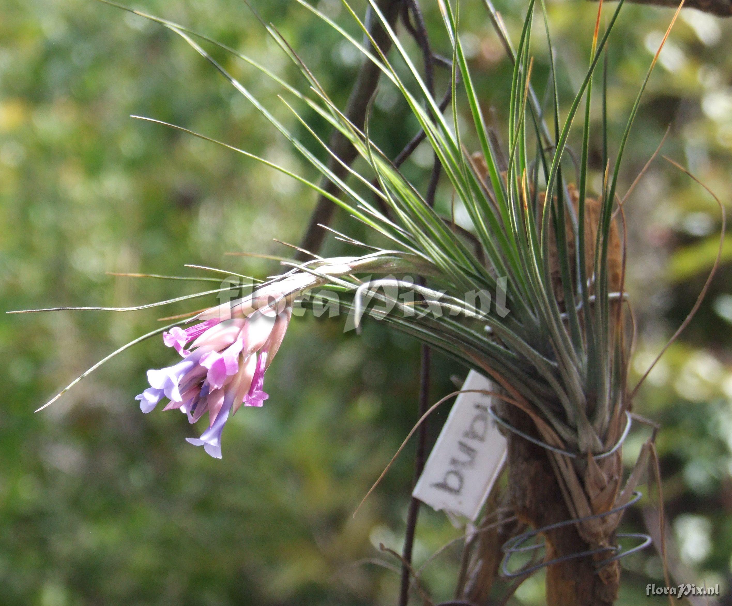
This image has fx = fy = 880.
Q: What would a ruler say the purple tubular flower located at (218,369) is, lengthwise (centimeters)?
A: ~5.3 cm
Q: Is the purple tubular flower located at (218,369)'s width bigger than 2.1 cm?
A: yes
